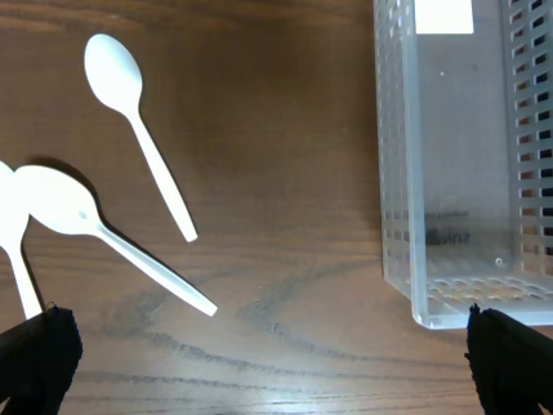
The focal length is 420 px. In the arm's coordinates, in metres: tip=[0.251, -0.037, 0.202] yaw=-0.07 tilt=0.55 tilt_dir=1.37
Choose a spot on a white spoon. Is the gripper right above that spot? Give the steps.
White spoon: at (57, 197)
Where the gripper would land: (244, 255)
Offset right in the image ~ -0.133 m
Offset up in the image ~ 0.041 m
Image right, in the arm's axes = (cos(yaw), sin(yaw)) = (cos(-0.07), sin(-0.07)) = (0.998, -0.070)
Image up, in the arm's axes = (-sin(yaw), cos(yaw)) = (0.070, 0.998)
Move = offset right * image right + offset up * image up = -0.133 * (0.998, -0.070) + 0.041 * (0.070, 0.998) = (-0.130, 0.050) m
Target = tip + move = (0.251, -0.037) + (-0.130, 0.050) = (0.121, 0.013) m
Length of the move = sqrt((-0.130)**2 + 0.050**2) = 0.139 m
Lined up (within 0.02 m)? 0.139 >= 0.02, so no
